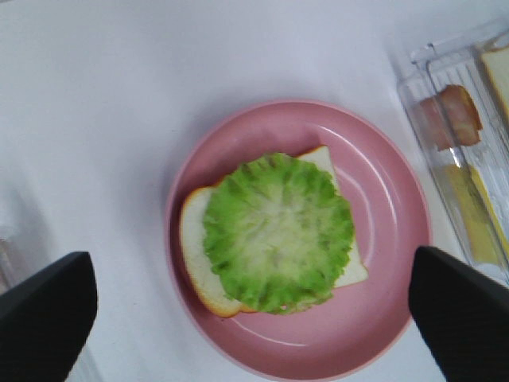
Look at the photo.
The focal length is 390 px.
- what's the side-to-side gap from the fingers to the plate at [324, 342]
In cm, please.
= right 5.8
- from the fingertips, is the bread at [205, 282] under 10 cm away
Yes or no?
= No
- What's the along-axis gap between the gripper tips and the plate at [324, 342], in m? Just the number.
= 0.141
